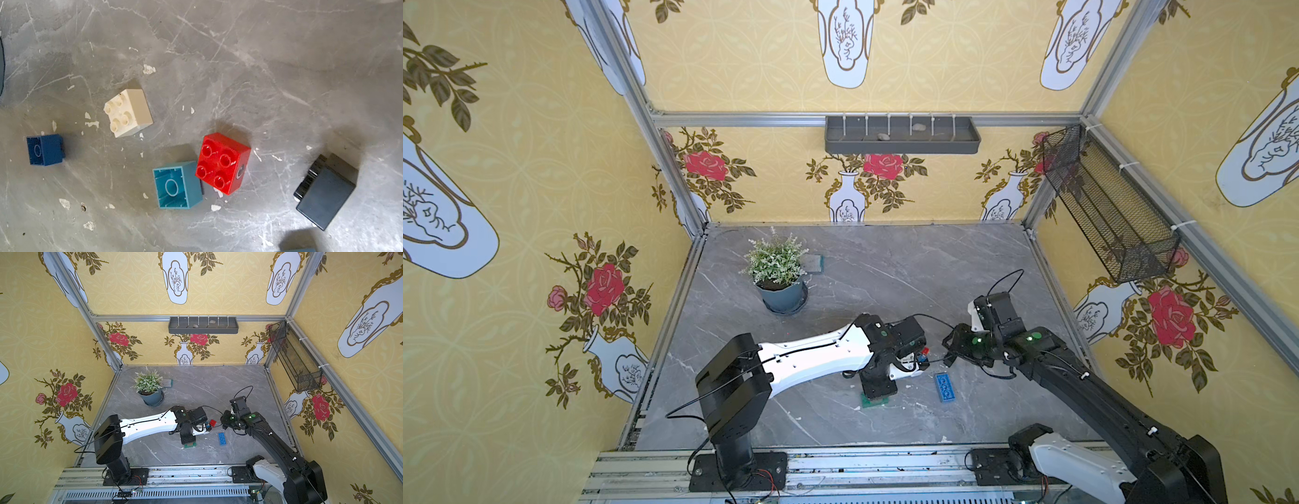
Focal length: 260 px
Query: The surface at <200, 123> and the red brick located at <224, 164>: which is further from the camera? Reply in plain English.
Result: The surface at <200, 123>.
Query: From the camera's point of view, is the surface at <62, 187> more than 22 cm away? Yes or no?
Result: yes
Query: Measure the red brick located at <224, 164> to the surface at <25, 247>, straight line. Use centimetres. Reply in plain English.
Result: Around 37.8 cm, point to point.
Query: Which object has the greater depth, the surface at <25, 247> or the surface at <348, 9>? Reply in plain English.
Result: Looks like the surface at <25, 247>.
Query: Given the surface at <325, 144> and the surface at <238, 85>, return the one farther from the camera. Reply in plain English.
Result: The surface at <238, 85>, I'd say.
